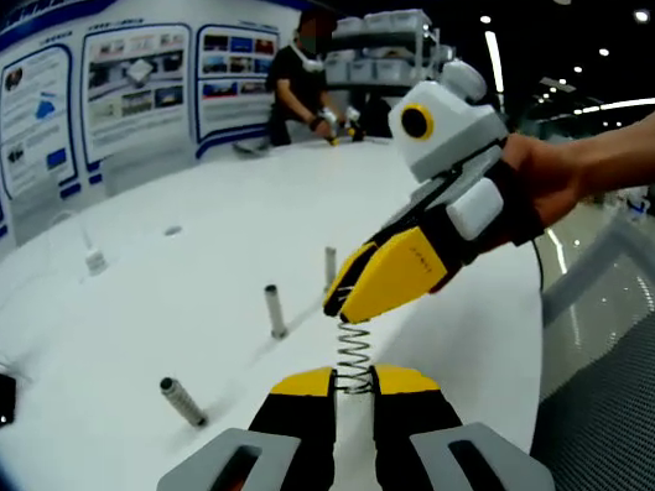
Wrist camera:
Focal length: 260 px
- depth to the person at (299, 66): 125cm
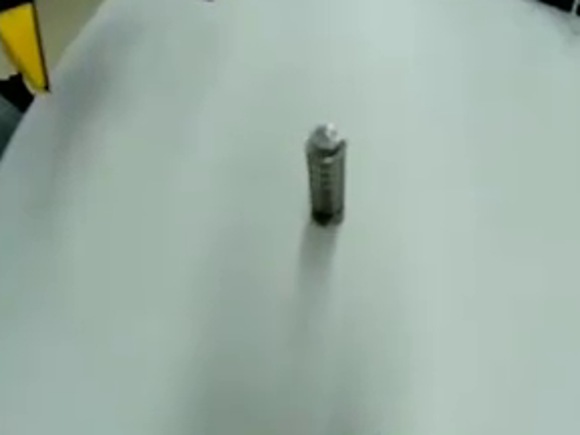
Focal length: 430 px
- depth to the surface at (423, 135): 22cm
